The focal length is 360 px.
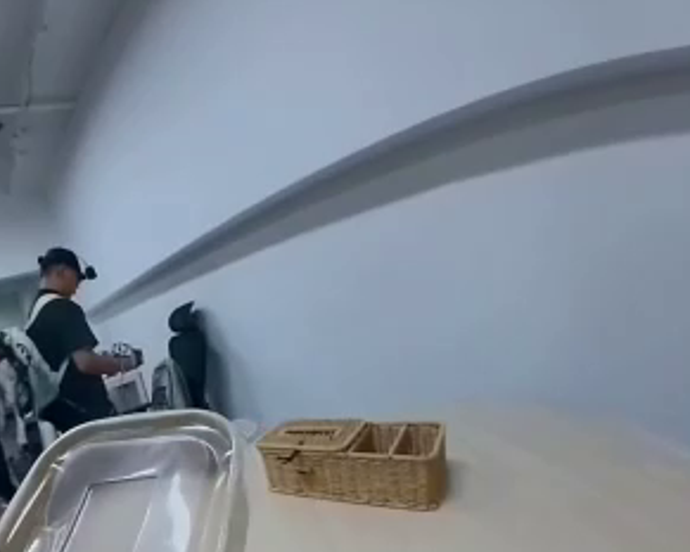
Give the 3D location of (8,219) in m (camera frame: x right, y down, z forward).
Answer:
(-3.043, -0.803, 2.532)

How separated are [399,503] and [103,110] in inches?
103.32

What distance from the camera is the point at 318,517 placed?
46.4 cm

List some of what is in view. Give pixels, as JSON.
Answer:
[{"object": "container", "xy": [105, 501]}]

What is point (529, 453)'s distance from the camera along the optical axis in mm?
574

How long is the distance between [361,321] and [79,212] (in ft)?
8.21

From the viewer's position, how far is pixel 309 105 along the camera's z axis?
123.8 cm

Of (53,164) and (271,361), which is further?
(53,164)

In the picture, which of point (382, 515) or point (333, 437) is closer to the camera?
point (382, 515)

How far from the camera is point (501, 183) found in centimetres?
109.2

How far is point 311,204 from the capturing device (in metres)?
1.45

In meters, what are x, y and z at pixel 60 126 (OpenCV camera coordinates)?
(-2.108, -1.383, 2.342)

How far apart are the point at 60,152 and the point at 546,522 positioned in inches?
142.93

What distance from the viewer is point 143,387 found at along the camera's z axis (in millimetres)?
2560

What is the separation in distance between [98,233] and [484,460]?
2.77 meters

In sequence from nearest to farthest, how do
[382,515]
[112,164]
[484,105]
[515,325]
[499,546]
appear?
[499,546], [382,515], [484,105], [515,325], [112,164]

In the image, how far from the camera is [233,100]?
1409mm

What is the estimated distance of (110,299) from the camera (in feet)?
8.25
